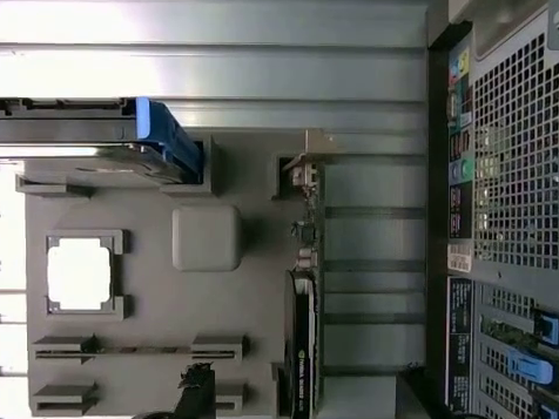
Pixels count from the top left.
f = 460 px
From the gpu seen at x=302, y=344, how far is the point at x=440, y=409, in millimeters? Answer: 148
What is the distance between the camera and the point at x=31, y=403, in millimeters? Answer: 317
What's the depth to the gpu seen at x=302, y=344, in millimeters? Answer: 259
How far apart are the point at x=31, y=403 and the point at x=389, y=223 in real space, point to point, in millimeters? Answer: 289
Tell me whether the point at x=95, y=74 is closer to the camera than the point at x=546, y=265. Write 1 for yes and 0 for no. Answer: 0
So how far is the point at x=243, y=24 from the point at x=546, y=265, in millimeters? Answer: 261
